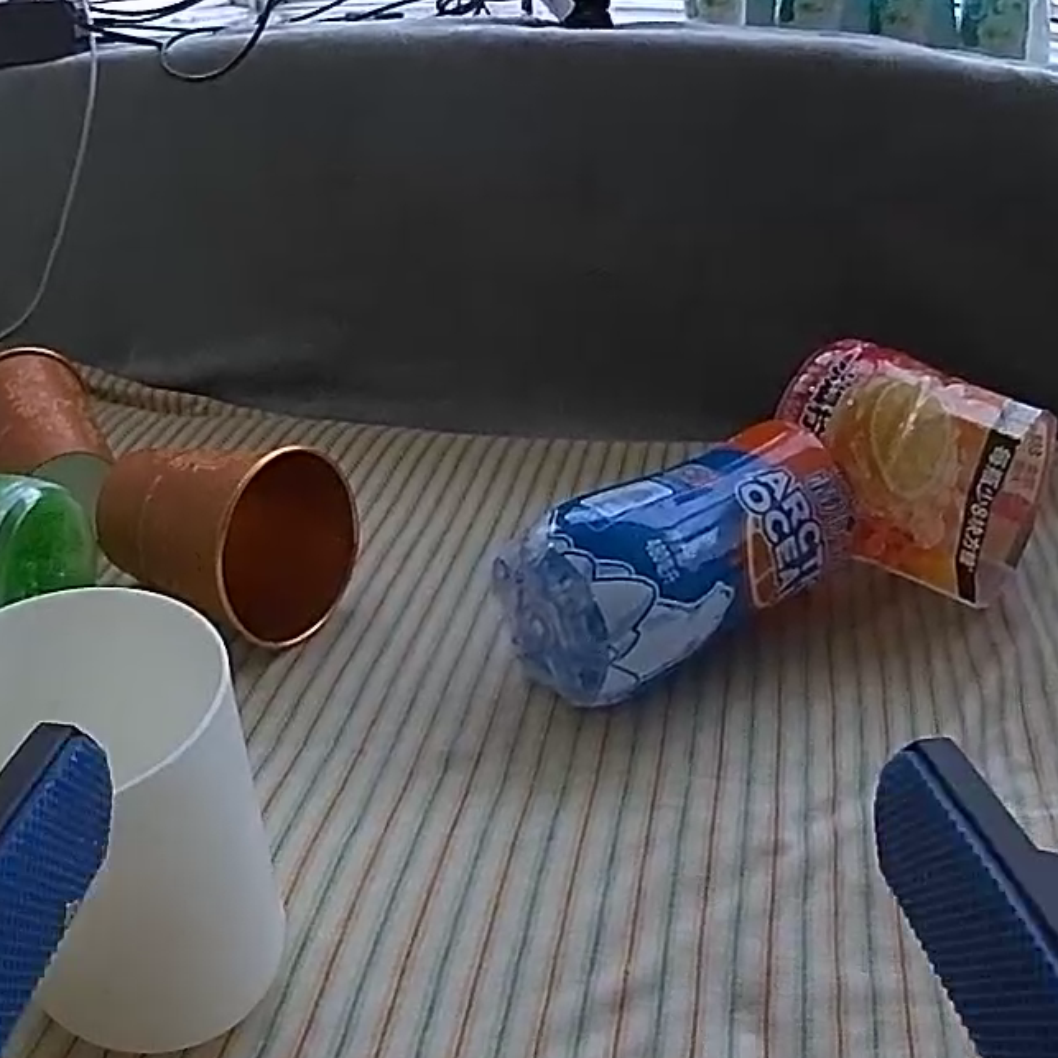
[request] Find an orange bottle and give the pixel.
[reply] (x=925, y=471)
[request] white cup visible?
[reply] yes
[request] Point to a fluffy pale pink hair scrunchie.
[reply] This photo doesn't show any fluffy pale pink hair scrunchie.
